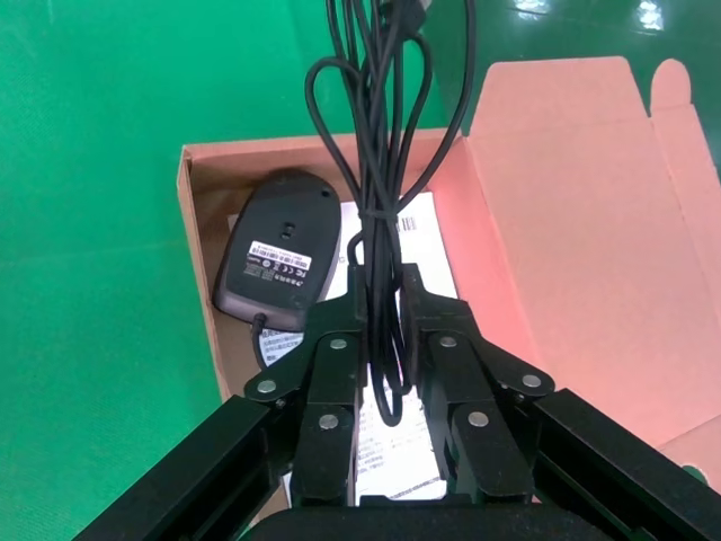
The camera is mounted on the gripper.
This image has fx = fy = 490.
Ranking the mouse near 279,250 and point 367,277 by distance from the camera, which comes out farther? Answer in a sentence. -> Comparing the mouse near 279,250 with point 367,277, the object at greater depth is the mouse near 279,250.
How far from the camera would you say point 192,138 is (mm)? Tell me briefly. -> The distance from the camera to point 192,138 is 291 mm.
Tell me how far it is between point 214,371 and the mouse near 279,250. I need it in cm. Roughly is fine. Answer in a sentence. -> Taking depth into account, point 214,371 and the mouse near 279,250 are 7 cm apart.
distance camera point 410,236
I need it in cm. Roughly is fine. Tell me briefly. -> Point 410,236 is at a depth of 33 cm.
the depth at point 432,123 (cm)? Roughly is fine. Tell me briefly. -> Point 432,123 sits 37 cm from the camera.
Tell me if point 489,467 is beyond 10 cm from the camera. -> No.
